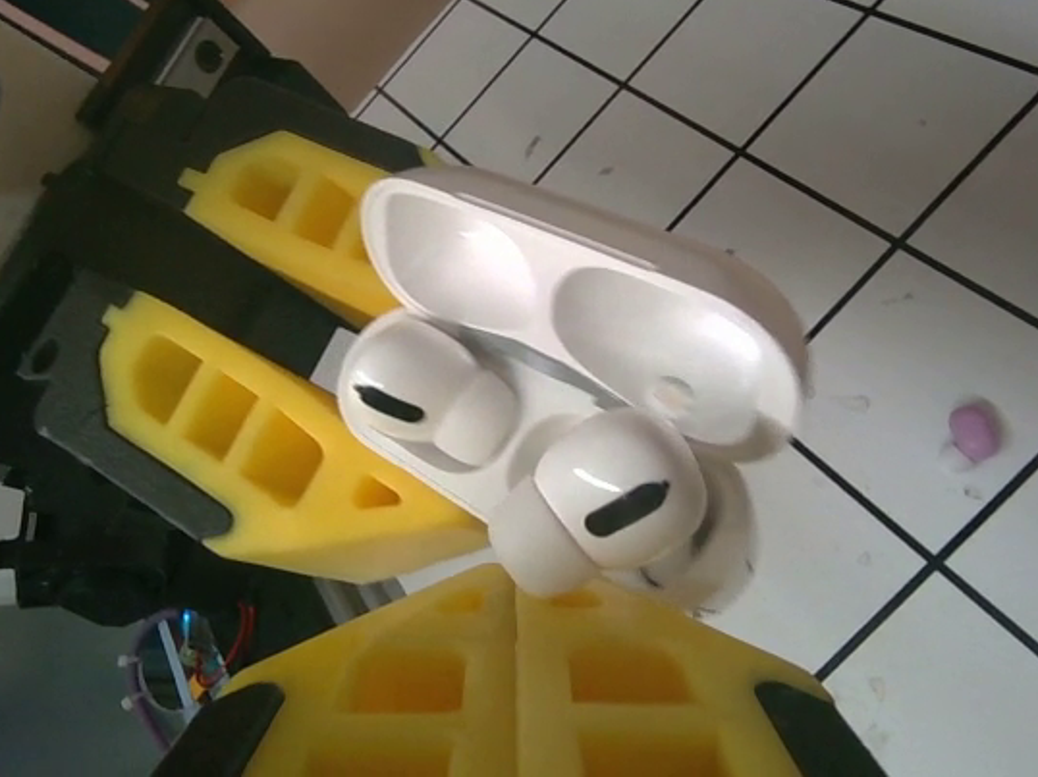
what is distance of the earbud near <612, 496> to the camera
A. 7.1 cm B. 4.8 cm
A
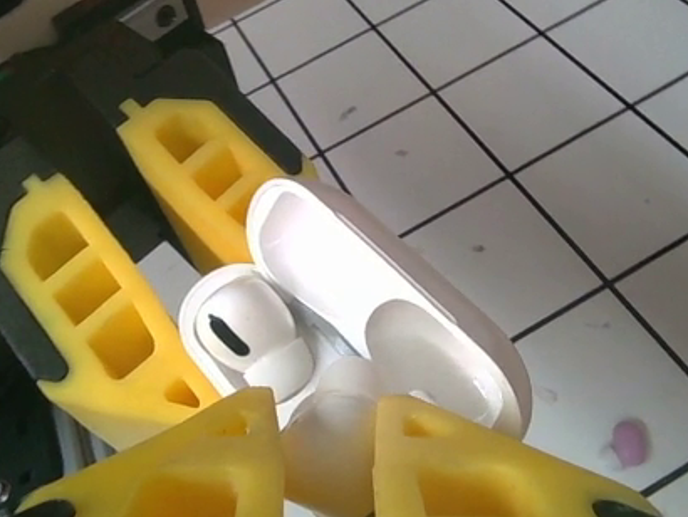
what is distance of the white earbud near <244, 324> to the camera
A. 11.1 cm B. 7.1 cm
A
